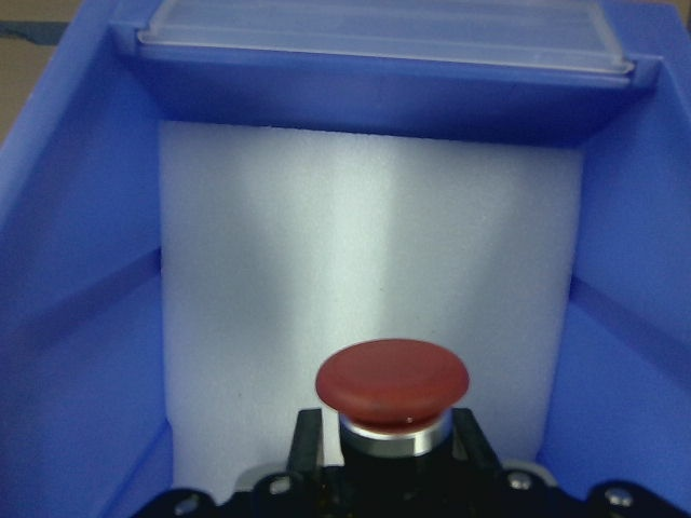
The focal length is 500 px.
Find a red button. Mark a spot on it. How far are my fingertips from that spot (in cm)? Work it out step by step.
Where the fingertips would meet: pixel (384, 439), depth ~ 16.0 cm
Red button: pixel (396, 382), depth ~ 12.9 cm
Forward = object depth - fingertip depth = 12.9 - 16.0 = -3.1 cm
Right of the fingertips ~ 0.1 cm
Down from the fingertips ~ -2.6 cm
Total distance = sqrt(forward**2 + right**2 + down**2) = sqrt((-3.1)**2 + 0.1**2 + (-2.6)**2) = 4.0 cm
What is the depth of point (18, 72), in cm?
22.9
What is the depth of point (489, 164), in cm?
20.7
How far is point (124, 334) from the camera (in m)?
0.187
